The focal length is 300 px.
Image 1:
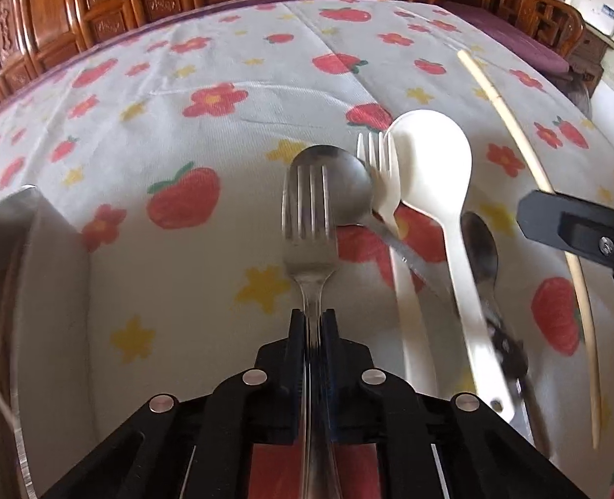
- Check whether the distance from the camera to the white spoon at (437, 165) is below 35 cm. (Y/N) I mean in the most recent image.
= Y.
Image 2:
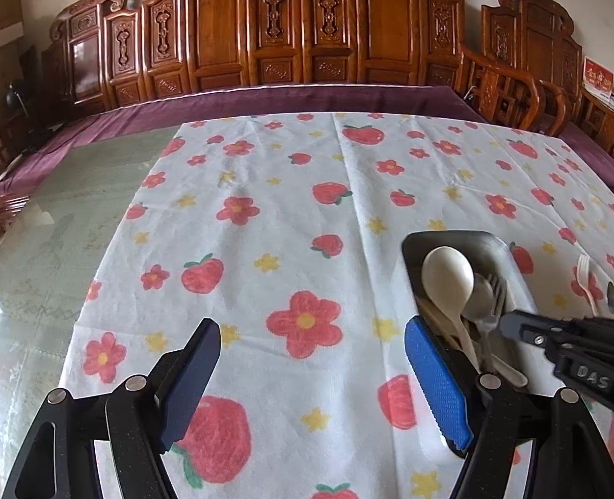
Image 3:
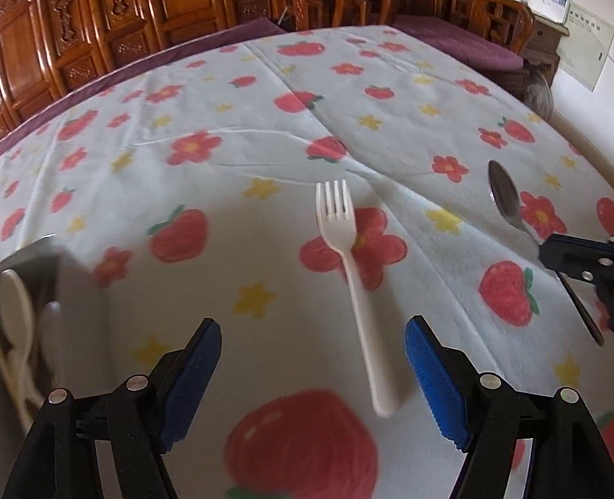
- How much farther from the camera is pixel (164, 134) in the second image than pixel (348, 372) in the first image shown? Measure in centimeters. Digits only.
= 48.4
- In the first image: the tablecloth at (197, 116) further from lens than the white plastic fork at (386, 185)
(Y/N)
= Y.
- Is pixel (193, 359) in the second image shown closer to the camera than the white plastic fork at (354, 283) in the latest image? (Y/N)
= Y.
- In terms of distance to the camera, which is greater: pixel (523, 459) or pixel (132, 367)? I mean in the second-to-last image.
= pixel (132, 367)
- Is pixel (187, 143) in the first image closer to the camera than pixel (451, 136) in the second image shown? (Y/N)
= Y.
